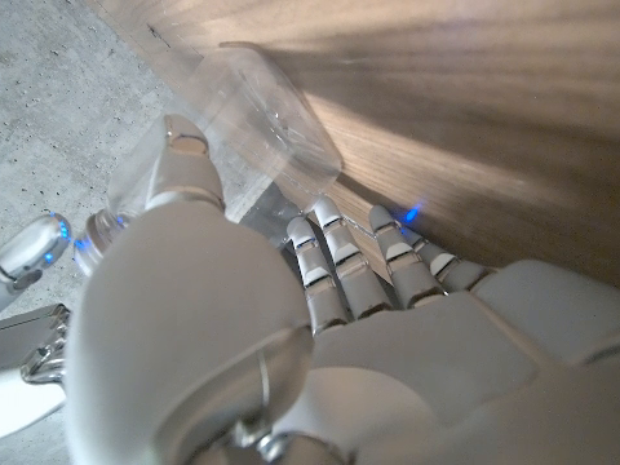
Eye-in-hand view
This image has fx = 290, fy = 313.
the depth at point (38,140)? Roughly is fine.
roughly 33 inches
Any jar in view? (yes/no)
yes
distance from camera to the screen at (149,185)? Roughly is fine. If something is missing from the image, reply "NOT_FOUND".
NOT_FOUND
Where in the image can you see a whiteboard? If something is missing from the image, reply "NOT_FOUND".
NOT_FOUND
